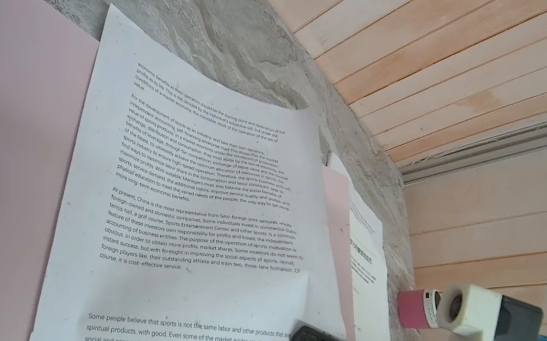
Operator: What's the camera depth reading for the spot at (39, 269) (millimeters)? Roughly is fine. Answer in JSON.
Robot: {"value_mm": 192}
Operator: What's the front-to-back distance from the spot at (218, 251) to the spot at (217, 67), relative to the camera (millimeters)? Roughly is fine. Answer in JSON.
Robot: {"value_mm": 97}
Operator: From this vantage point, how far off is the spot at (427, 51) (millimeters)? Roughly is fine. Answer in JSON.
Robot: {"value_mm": 704}
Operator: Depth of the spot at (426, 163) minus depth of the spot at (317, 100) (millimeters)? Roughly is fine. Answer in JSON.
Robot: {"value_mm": 342}
